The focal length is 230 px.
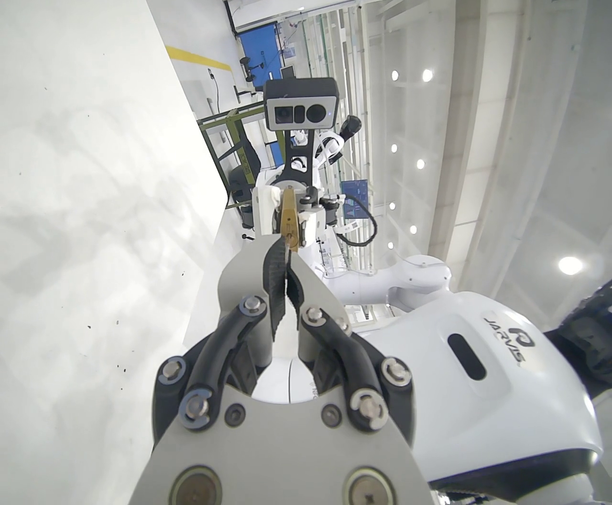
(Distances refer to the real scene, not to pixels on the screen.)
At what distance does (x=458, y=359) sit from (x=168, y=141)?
59.5 cm

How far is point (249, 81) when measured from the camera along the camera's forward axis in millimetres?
4502

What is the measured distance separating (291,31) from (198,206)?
6110mm

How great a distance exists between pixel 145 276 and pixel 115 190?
11.3 cm

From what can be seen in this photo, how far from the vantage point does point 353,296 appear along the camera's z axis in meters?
0.56

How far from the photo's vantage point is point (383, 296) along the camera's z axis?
0.55 m

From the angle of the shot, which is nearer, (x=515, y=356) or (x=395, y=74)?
(x=515, y=356)

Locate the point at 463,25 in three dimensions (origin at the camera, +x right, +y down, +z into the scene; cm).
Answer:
(250.4, -330.5, 291.5)

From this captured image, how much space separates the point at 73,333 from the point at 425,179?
550.1cm

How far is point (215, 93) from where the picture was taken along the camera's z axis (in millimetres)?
2752

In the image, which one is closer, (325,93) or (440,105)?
(325,93)

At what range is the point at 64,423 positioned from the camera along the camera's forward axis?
16.4 centimetres

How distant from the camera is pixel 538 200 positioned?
109.55 inches

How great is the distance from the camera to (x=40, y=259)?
0.582 ft

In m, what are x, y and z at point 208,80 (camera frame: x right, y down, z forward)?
(-0.955, -2.054, 2.599)

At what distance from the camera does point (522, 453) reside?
227 mm

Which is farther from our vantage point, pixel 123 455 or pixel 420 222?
pixel 420 222

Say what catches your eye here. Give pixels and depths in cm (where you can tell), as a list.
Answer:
- brass lock [289, 220]: 14.5 cm
- key [287, 248]
